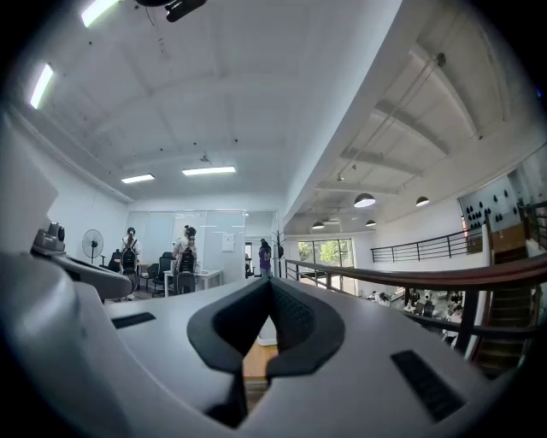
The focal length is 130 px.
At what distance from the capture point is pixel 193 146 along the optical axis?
2.82 m

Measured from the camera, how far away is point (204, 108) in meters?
1.97

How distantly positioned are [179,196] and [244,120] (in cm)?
299.1

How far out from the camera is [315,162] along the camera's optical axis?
147.5cm

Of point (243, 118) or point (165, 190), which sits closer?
point (243, 118)

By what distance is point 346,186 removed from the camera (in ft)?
14.15

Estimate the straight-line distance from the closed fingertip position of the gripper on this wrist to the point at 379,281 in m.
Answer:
0.90

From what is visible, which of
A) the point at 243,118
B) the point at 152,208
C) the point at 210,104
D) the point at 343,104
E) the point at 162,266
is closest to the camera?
the point at 343,104

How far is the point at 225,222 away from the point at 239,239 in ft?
2.02

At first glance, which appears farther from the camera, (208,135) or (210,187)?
(210,187)

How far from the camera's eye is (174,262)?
6.391ft

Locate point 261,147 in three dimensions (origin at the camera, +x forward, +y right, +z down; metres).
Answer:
(3.040, -0.236, -1.742)

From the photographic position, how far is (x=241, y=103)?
6.525 ft

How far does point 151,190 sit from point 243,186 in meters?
3.39

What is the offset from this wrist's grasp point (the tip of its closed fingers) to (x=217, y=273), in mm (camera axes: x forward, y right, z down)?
(2621, -1232, 1253)

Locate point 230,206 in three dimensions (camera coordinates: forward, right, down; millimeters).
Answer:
(3630, -1180, -290)

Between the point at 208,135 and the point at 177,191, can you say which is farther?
the point at 177,191

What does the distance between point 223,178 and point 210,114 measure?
1979 mm

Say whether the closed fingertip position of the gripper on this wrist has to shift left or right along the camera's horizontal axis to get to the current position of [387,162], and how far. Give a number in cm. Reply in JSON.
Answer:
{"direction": "right", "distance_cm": 368.5}

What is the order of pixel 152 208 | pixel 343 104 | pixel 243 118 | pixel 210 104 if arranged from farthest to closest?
1. pixel 152 208
2. pixel 243 118
3. pixel 210 104
4. pixel 343 104

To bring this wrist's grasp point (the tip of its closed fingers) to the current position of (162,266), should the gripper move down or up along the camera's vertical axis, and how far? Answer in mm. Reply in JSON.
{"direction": "down", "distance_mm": 1339}

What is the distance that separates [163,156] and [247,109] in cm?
265.3

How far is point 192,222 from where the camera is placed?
340.6 cm

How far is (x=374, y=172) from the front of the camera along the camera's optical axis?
11.747ft

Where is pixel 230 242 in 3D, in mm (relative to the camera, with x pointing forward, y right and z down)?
(3343, -1095, 691)

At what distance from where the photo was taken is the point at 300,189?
6.983 feet

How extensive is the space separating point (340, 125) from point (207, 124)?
2750 mm
